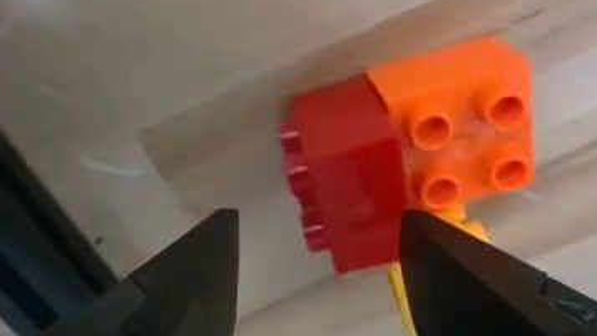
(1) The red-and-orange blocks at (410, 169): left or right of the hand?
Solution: right
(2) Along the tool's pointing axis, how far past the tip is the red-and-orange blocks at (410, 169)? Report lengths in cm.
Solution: 1.6
